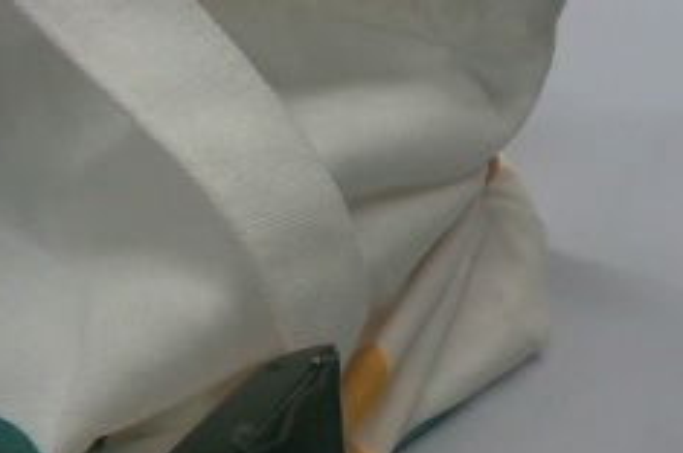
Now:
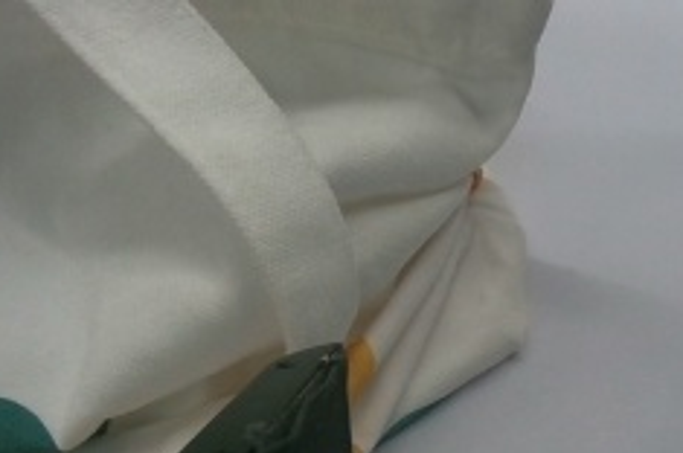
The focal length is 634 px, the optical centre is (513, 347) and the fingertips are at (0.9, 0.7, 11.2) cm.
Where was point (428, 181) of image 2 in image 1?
[441, 171]
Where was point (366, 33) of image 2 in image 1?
[371, 9]
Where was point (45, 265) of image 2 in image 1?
[32, 270]
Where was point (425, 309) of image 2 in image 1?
[440, 309]
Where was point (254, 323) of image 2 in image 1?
[253, 333]
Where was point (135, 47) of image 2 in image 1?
[113, 28]
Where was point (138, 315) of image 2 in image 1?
[129, 325]
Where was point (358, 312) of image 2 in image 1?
[368, 315]
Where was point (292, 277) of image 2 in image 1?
[293, 283]
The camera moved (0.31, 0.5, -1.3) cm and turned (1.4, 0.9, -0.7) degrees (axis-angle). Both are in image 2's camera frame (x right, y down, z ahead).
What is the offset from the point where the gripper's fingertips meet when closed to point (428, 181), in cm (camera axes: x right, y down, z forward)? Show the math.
In image 1: (441, 171)
Lens distortion: small
With the camera's turn undone = (441, 171) rotated by (-1.4, -0.9, 0.7) degrees = (433, 186)
Shift in x = 433 - 428 = 5 px, too small to triangulate
Depth ≈ 16.9 cm
Right of the camera = (x - centre x) · depth / focal length = (428 - 513) · 16.9 / 634 = -2.3 cm
Down from the camera = (y - centre y) · depth / focal length = (181 - 347) · 16.9 / 634 = -4.4 cm
From the fingertips = (right, down, depth) - fingertips = (-2.3, -4.4, 16.9) - (0.9, 0.7, 11.2) = (-3.2, -5.1, 5.7) cm
Between the fingers? no
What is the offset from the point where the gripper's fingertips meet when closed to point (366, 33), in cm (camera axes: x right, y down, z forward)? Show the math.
In image 1: (371, 9)
Lens distortion: small
With the camera's turn undone = (371, 9) rotated by (-1.4, -0.9, 0.7) degrees = (366, 26)
Shift in y = 26 - 33 = -7 px, too small to triangulate
Depth ≈ 16.4 cm
Right of the camera = (x - centre x) · depth / focal length = (366 - 513) · 16.4 / 634 = -3.8 cm
Down from the camera = (y - centre y) · depth / focal length = (33 - 347) · 16.4 / 634 = -8.1 cm
From the fingertips = (right, down, depth) - fingertips = (-3.8, -8.1, 16.4) - (0.9, 0.7, 11.2) = (-4.7, -8.8, 5.2) cm
Between the fingers? no
